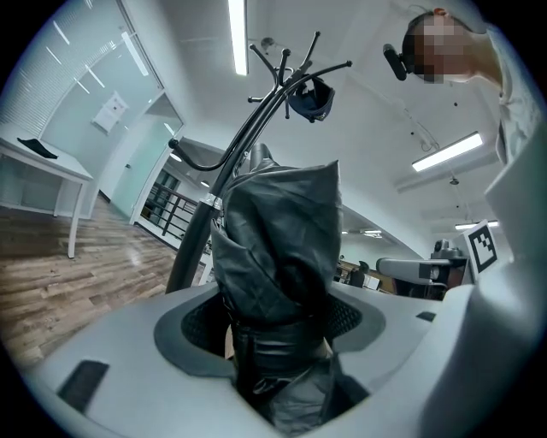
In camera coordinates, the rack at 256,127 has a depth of 269 mm.
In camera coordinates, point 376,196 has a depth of 2735 mm.
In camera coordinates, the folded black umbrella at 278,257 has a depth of 73 mm.
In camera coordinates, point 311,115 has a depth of 345 mm.
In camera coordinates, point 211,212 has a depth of 236 mm.
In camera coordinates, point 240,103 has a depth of 2196 mm.
